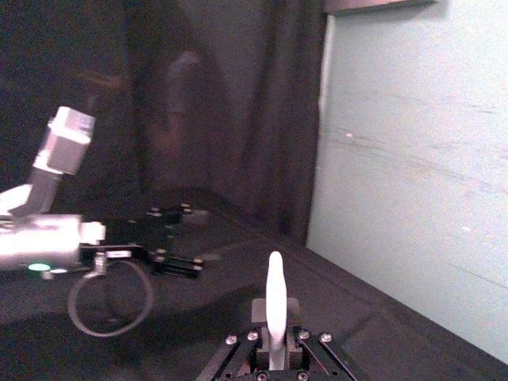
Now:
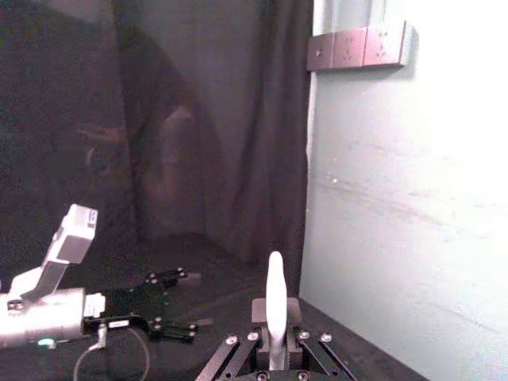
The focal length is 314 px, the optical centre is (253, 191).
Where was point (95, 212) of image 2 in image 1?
[88, 117]
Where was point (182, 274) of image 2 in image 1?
[187, 210]
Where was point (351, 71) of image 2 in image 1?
[373, 12]
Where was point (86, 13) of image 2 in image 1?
out of view
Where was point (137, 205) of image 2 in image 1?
[141, 154]
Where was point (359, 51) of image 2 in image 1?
out of view
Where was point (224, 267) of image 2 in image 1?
[230, 219]
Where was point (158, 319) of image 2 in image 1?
[161, 251]
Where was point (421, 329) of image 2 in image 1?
[433, 289]
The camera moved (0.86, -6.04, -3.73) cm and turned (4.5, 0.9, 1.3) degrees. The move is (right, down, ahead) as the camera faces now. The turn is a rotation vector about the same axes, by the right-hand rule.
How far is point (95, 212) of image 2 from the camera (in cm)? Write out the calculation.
Match in image 1: (88, 117)
Lens distortion: small
Without the rotation = (88, 117) rotated by (-4.5, -0.9, -1.3) degrees = (83, 146)
Parallax in y = 146 - 212 = -66 px
Pixels from centre = 146 - 191 = -45 px
Depth = (focal length * move down - pixels from centre * move ahead) / parallax = (314 * (-6.04) - (-45) * (-3.73)) / (-66) = (-1896.56 - 167.85) / (-66) = -2064.41 / (-66) = 31.3 cm
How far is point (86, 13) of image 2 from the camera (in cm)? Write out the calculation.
Match in image 1: out of view, so can't triangulate
Estimated depth: about 64.4 cm
